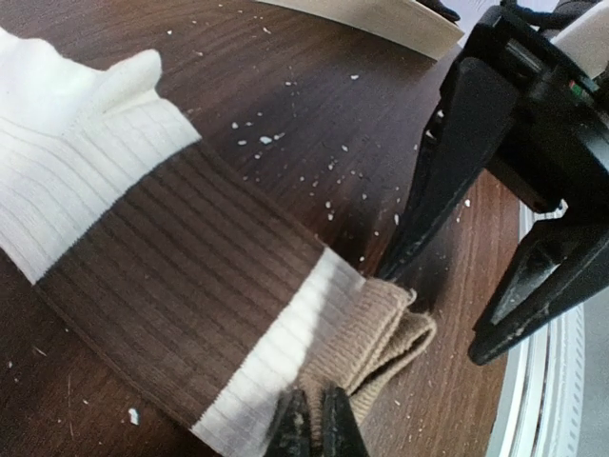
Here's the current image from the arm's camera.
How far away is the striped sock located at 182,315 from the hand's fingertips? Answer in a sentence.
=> The striped sock located at 182,315 lies roughly 5.0 centimetres from the fingertips.
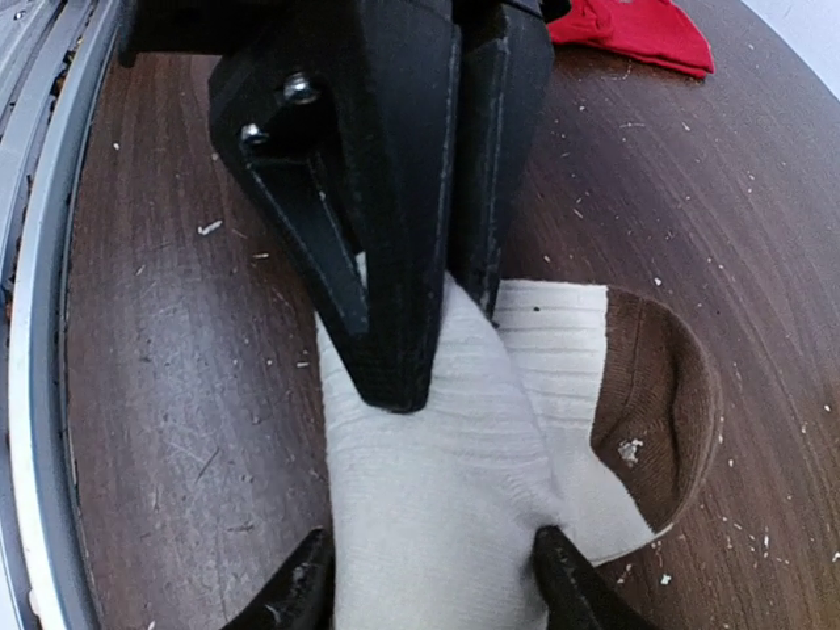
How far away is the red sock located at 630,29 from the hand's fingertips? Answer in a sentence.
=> The red sock located at 630,29 lies roughly 29.3 centimetres from the fingertips.
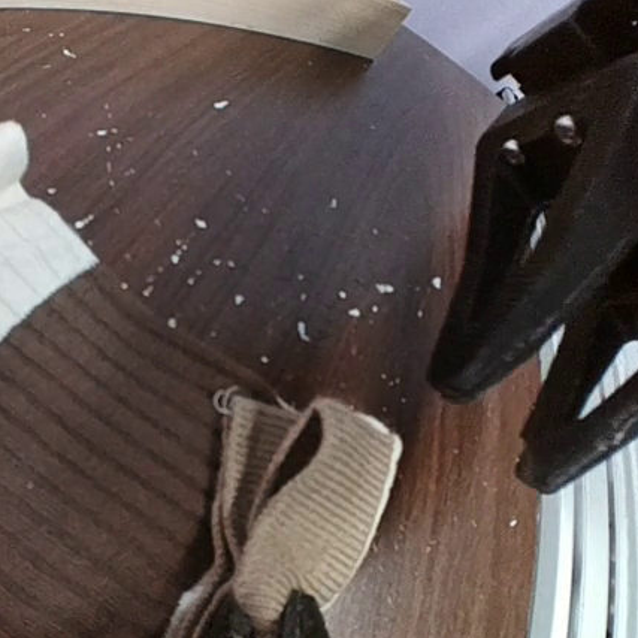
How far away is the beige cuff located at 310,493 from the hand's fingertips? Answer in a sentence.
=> The beige cuff located at 310,493 lies roughly 2.7 centimetres from the fingertips.
